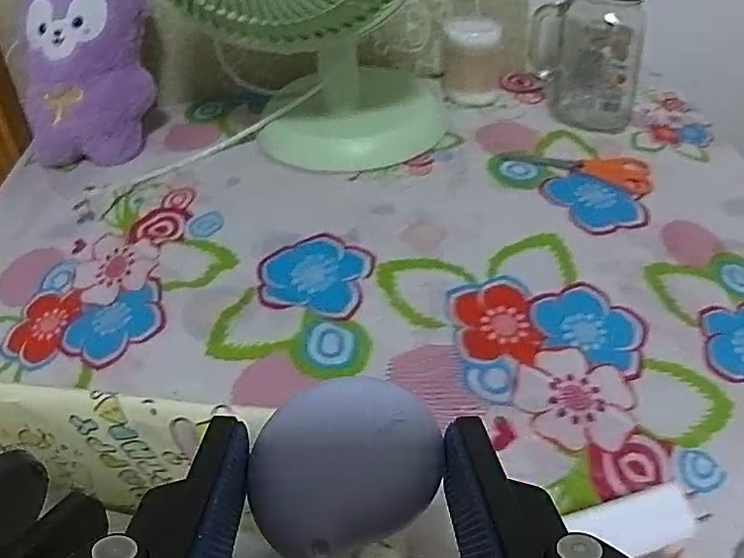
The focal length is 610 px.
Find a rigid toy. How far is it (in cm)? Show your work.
Position in the image: (344, 466)
Opposite edges: (253, 514), (434, 415)
Apparent size = √((434 - 253)² + (514 - 415)²) = 206 px
True size ≈ 4.1 cm
Distance = focal length · true size / apparent size = 610 · 4.1 / 206 = 12.1 cm
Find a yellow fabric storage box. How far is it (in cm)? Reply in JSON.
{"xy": [33, 434], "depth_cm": 22.4}
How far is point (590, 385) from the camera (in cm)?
30.8
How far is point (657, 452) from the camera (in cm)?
27.2
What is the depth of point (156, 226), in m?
0.452
